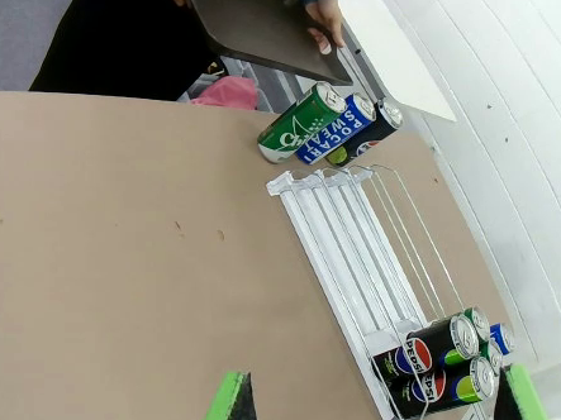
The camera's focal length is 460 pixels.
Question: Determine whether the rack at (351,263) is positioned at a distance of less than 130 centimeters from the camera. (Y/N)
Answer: Y

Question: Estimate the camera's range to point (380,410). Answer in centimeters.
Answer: 55 centimeters

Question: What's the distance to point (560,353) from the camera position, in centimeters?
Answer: 172 centimeters

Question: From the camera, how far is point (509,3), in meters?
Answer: 1.70 meters

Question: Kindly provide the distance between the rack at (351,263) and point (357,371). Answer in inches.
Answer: 6 inches

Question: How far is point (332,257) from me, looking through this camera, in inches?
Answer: 25 inches

